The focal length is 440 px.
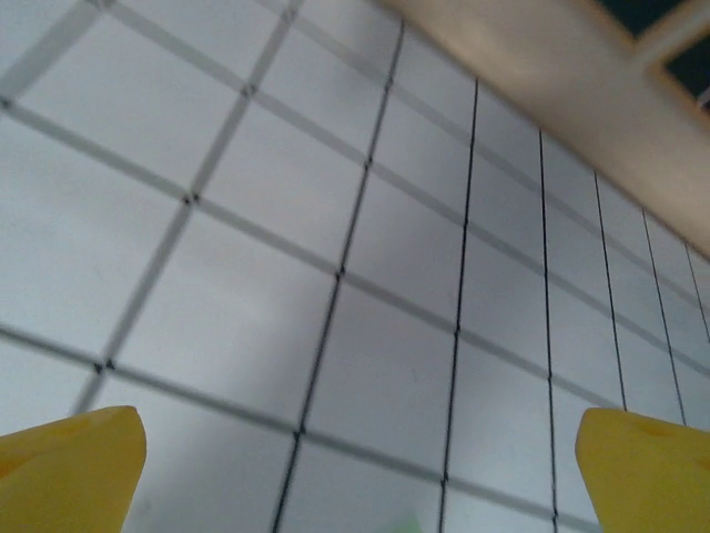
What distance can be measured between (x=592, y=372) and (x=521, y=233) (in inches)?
5.42

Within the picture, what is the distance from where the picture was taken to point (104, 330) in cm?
20.0

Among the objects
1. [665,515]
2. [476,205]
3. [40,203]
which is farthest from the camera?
[476,205]

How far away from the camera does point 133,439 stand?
0.298 feet

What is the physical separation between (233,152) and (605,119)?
0.460 metres

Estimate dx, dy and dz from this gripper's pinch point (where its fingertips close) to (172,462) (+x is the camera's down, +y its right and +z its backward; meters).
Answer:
(0.052, -0.082, -0.101)

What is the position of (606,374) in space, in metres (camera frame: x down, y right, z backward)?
(0.096, 0.230, -0.395)

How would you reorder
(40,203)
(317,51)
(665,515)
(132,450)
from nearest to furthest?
(665,515) < (132,450) < (40,203) < (317,51)

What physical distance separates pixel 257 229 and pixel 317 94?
0.134m

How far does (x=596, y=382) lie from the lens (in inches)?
15.04

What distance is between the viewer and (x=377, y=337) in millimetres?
279

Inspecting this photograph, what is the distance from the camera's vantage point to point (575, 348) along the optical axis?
15.14 inches

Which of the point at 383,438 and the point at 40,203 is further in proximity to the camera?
the point at 383,438

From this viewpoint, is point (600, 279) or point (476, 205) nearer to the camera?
point (476, 205)

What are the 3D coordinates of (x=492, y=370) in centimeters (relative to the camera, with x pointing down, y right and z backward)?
(7.4, 10.2, -32.1)

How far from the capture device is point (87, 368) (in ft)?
0.627

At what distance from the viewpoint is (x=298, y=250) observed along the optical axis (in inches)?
10.74

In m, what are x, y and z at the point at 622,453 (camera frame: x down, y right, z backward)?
(0.034, 0.050, -0.080)

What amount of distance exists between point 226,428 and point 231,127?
0.599 feet

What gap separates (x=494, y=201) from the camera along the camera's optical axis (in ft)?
1.324

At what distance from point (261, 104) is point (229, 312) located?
0.151 meters

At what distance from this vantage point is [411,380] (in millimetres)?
280

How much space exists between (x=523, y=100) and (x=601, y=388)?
331 mm

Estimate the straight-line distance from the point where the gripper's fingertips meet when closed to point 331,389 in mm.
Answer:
159

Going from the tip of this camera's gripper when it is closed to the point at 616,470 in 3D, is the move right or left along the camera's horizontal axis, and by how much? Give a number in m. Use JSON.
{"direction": "right", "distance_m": 0.048}

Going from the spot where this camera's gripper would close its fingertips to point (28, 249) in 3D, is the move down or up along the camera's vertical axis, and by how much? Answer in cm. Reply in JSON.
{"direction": "up", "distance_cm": 4.3}

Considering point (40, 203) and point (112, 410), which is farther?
point (40, 203)
